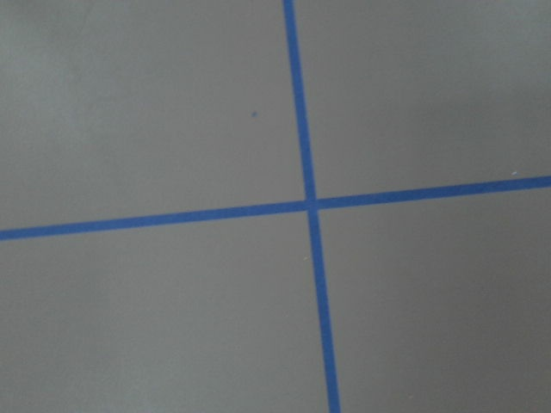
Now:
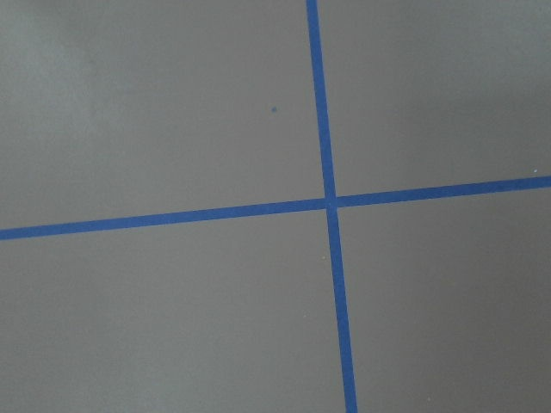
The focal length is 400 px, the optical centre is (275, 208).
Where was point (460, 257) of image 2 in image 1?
[438, 257]
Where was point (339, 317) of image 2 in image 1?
[321, 318]
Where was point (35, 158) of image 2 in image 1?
[21, 164]
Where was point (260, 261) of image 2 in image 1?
[242, 264]
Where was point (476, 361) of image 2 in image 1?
[455, 359]
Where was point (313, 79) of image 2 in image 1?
[293, 83]
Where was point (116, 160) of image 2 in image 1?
[100, 165]
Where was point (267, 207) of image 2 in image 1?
[249, 210]
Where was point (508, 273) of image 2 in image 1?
[486, 272]
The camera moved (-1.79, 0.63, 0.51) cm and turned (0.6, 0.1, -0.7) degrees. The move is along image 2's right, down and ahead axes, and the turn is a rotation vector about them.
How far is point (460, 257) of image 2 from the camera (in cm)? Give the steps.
In image 1: (438, 257)
Lens distortion: small
With the camera's turn undone = (438, 257) rotated by (-0.6, -0.1, 0.7) degrees = (437, 263)
Disparity in x = 437 − 460 = -23 px
Pixels from centre = 437 − 275 = 162 px
Depth = (focal length × move right − pixels from centre × move ahead) / disparity = (400 × (-1.79) − 162 × 0.51) / (-23) = (-716 − 82.62) / (-23) = -798.62 / (-23) = 34.7 cm
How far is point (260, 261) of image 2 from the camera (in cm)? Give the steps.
In image 1: (242, 264)
Lens distortion: small
With the camera's turn undone = (242, 264) rotated by (-0.6, -0.1, 0.7) degrees = (241, 268)
Disparity in x = 241 − 260 = -19 px
Pixels from centre = 241 − 275 = -34 px
Depth = (focal length × move right − pixels from centre × move ahead) / disparity = (400 × (-1.79) − (-34) × 0.51) / (-19) = (-716 − (-17.34)) / (-19) = -698.66 / (-19) = 36.8 cm
